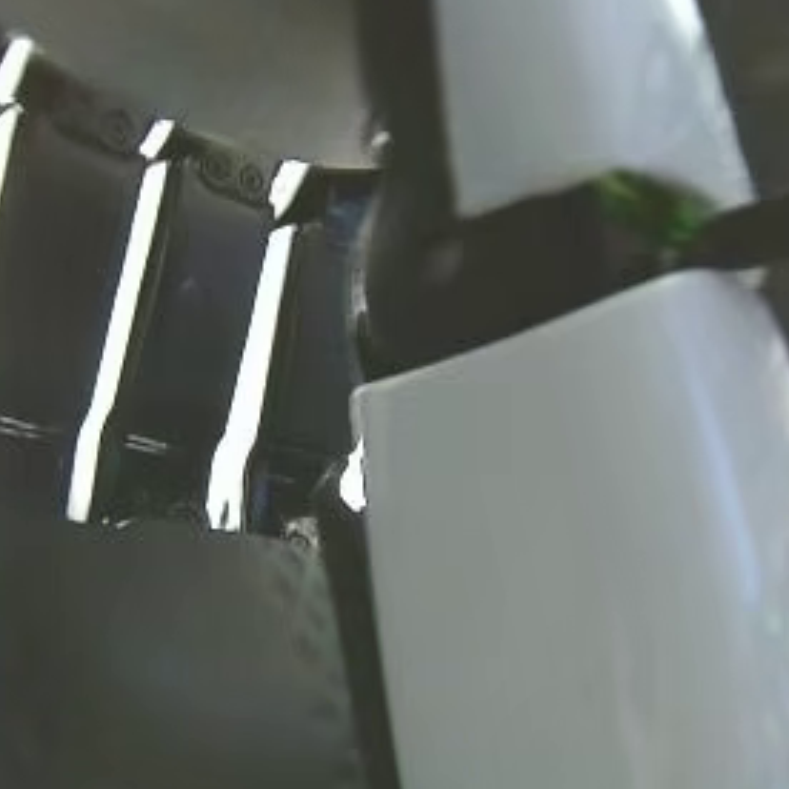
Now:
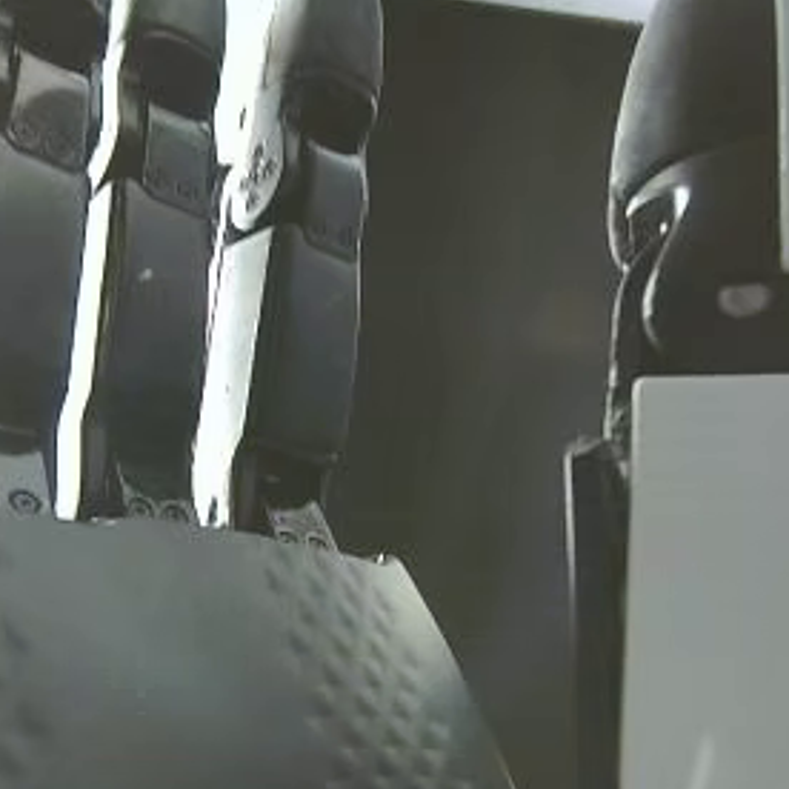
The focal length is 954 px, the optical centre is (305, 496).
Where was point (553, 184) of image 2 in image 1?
out of view
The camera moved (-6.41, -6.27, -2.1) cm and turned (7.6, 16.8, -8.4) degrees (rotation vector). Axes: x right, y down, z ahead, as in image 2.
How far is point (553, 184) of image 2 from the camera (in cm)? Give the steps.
Match in image 1: out of view, so can't triangulate
Depth ≈ 108.2 cm
